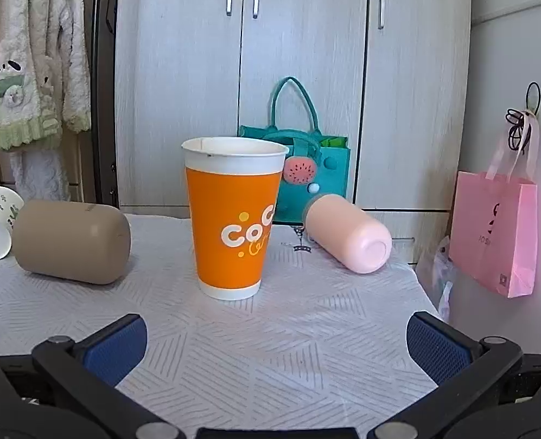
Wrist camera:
**Give the depth of pixel (528, 186) relative to the camera.**
0.745 m

**Give the depth of pixel (239, 342) relative to the camera.**
0.302 m

**Give the depth of pixel (132, 49) relative to the camera.**
1.008 m

**Give the depth of pixel (81, 353) relative to the camera.**
0.088 m

**Give the depth of pixel (107, 353) relative to the camera.**
0.100 m

